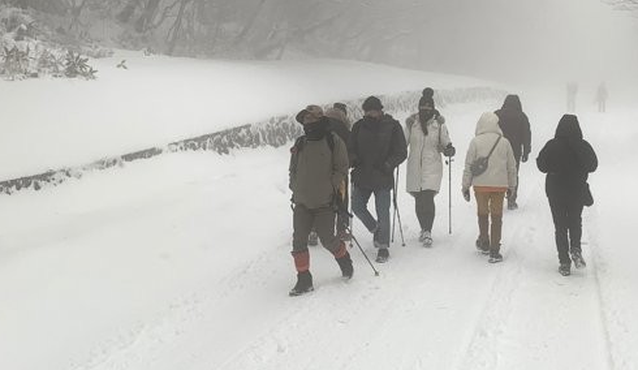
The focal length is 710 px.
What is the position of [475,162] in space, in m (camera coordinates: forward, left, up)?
(7.77, -1.76, 0.26)

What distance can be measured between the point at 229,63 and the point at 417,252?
14.1 metres

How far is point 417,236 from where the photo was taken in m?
9.01

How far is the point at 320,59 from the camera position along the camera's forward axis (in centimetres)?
3227

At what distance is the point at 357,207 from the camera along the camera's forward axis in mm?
8036

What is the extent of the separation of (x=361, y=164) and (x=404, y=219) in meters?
2.57

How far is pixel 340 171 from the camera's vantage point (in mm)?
6746

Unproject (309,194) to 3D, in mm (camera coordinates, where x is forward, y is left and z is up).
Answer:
(6659, 76, -82)

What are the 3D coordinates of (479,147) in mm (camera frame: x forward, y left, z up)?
(7757, -1802, 418)

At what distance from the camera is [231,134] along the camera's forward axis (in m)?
12.6

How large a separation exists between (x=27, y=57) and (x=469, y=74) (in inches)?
1884

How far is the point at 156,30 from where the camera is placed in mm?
27728

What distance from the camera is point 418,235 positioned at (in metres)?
9.12

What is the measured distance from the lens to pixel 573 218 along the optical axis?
713 cm

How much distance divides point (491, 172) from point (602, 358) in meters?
3.07

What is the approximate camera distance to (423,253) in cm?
806
